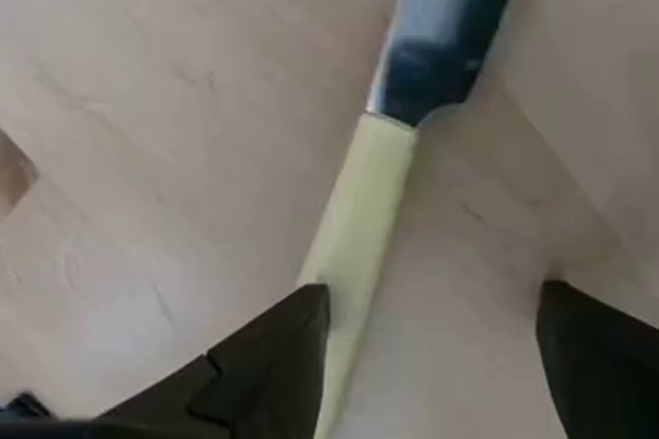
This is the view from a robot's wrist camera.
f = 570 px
* **jaw alignment to the cream handle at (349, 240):** left 0.6 inches and up 0.6 inches
